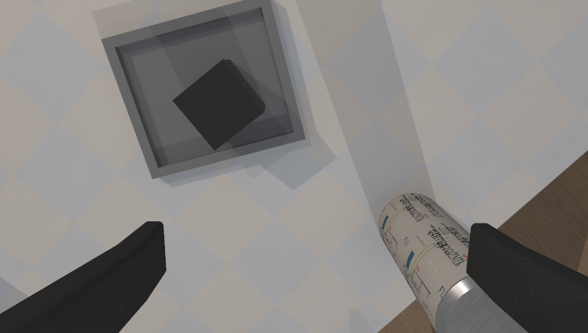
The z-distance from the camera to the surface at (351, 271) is 0.346 metres.
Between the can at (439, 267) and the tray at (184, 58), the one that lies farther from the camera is the tray.
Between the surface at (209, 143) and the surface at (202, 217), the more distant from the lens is the surface at (202, 217).
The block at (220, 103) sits 0.262 metres from the camera.
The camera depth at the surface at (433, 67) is 0.306 metres.
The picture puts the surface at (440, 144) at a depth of 0.321 metres.
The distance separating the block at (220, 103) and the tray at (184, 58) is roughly 0.060 metres.
